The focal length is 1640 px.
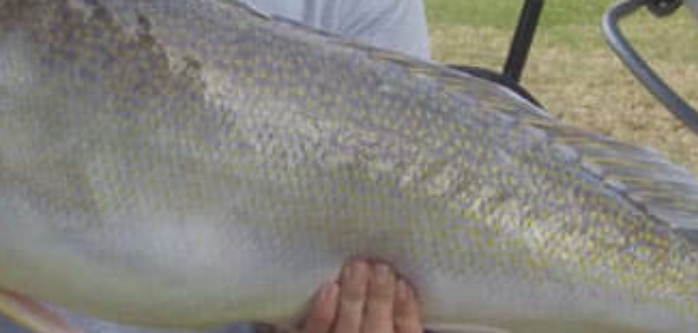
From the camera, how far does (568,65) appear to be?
42.7ft

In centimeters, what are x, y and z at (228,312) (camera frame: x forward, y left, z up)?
(188, 14, -17)

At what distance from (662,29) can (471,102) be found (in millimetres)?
13830

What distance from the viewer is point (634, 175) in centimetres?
197

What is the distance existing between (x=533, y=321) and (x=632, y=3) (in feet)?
7.25

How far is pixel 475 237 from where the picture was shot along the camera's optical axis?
1.90 metres

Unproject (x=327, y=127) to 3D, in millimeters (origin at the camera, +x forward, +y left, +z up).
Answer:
(1900, 25, 45)

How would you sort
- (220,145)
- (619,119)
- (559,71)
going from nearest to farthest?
(220,145), (619,119), (559,71)

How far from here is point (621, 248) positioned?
191 cm

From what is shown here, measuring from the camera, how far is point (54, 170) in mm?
1781

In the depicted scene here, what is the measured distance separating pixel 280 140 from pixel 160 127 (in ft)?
0.45

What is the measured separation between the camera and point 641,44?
47.0ft

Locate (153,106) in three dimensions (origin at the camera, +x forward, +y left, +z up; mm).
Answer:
(1839, 220, 68)

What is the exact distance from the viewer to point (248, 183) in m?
1.86

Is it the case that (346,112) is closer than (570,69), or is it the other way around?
(346,112)

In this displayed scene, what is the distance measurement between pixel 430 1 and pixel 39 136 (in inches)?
579

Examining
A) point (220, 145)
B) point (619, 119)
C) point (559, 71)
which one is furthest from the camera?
point (559, 71)

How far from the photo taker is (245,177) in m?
1.86

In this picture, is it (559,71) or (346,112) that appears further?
(559,71)

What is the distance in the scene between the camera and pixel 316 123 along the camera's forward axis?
1895 mm

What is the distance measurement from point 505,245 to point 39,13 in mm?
593

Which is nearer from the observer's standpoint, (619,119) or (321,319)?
(321,319)

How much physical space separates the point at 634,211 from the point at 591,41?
12555 millimetres
